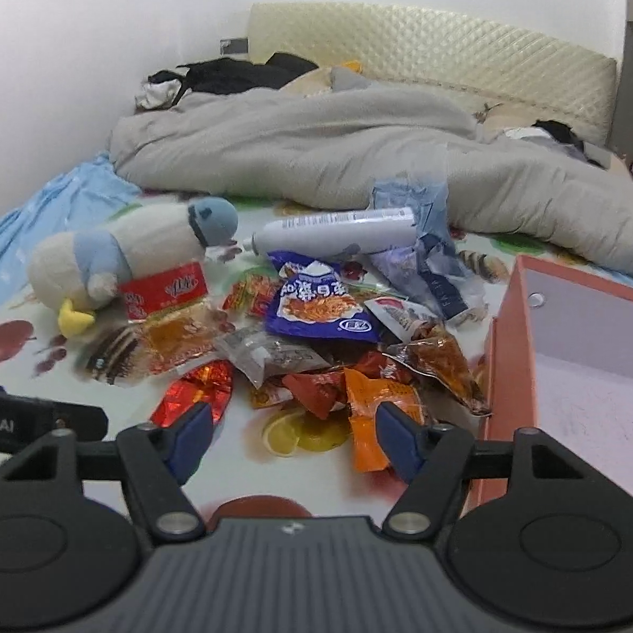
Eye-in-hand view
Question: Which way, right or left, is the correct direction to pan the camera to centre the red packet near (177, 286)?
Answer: left

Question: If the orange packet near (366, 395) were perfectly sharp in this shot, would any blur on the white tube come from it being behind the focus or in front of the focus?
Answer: behind the focus

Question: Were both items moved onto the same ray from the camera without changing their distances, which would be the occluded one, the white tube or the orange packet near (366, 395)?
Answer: the white tube

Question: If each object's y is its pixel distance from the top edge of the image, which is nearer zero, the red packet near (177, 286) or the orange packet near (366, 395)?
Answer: the red packet

